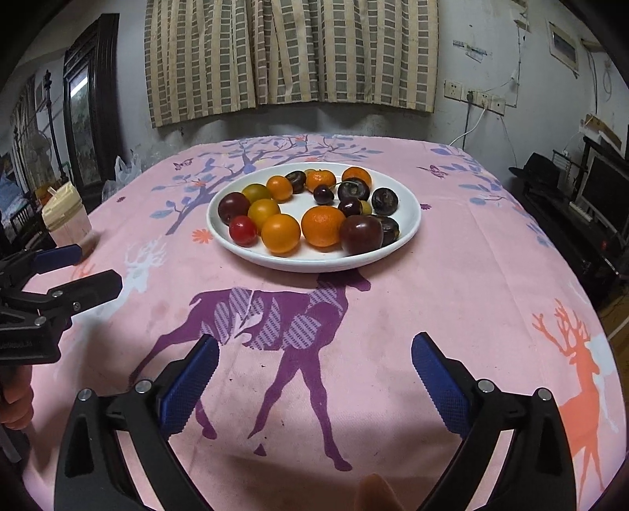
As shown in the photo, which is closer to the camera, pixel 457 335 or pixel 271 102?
pixel 457 335

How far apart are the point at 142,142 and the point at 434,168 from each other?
5.355 feet

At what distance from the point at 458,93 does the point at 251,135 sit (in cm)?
103.5

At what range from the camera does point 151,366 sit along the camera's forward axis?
0.151 meters

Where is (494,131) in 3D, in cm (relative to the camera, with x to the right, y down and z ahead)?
(87.3, -66.9, 79.9)

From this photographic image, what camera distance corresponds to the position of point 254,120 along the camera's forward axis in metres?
1.005

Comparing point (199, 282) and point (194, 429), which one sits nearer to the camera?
point (194, 429)

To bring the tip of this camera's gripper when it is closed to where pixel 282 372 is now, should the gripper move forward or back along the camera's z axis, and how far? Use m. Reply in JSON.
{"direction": "forward", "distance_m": 0.028}

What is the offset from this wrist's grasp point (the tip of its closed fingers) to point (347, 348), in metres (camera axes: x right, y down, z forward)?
(0.022, 0.022, 0.039)

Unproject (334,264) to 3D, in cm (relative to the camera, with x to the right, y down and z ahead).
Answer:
(1.4, -0.2, 18.8)

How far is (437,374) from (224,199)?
265 millimetres

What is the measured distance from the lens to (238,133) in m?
1.057

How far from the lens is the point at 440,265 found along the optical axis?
22.5 centimetres

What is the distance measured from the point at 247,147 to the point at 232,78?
21.73 inches

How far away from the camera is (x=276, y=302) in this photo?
20.2 centimetres

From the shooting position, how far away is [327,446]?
0.379 ft

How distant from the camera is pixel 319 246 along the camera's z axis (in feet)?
0.774

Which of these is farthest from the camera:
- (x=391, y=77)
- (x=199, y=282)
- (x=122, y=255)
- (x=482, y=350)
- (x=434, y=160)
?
(x=391, y=77)

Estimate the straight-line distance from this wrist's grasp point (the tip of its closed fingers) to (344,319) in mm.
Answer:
63

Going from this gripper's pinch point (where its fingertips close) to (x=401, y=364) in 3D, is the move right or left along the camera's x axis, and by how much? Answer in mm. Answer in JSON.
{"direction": "right", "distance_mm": 59}

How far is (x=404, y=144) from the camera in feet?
1.870

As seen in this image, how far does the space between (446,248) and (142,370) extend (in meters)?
0.322

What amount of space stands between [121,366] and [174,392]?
15.0 cm

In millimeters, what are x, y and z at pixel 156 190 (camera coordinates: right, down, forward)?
(-340, -165, 415)

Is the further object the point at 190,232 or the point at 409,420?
the point at 190,232

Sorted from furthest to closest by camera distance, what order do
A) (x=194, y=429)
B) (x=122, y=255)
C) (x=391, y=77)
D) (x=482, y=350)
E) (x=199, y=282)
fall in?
1. (x=391, y=77)
2. (x=122, y=255)
3. (x=199, y=282)
4. (x=482, y=350)
5. (x=194, y=429)

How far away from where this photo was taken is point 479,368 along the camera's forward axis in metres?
0.140
